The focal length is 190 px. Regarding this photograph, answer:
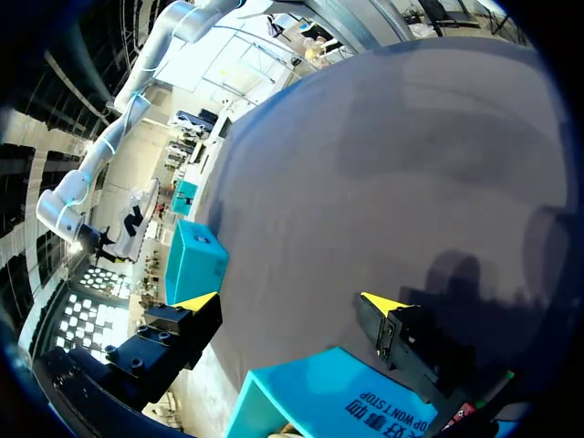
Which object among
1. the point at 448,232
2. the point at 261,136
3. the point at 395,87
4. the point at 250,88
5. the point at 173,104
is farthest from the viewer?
the point at 173,104

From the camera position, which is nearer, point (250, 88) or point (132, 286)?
point (250, 88)

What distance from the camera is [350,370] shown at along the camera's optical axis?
0.554ft

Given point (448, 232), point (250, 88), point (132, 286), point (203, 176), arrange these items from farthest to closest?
point (132, 286)
point (250, 88)
point (203, 176)
point (448, 232)

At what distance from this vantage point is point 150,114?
14.052 feet

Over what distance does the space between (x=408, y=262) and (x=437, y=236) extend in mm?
47

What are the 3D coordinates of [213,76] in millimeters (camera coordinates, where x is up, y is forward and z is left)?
(3060, 2908, 1583)

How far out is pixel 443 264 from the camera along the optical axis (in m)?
0.160

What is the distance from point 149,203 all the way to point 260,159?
1.258 feet

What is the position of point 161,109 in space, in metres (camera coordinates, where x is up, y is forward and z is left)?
(3.703, 4.440, 4.181)

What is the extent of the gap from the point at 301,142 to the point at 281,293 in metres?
0.334

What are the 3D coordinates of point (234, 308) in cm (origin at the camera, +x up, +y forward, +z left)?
(-22.3, 45.5, 14.6)

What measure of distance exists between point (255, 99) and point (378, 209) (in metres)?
3.615

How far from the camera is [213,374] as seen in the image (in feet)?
1.525

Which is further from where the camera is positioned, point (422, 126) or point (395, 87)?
point (395, 87)

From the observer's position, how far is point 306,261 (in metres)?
0.320

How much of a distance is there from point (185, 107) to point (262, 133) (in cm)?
547.8

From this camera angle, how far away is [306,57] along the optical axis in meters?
1.838

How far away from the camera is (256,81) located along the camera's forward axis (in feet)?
10.216

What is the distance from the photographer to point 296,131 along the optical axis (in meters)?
0.461

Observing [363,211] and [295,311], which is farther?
[295,311]

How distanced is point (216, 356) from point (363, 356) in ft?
1.637

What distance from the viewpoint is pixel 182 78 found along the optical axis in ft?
4.383
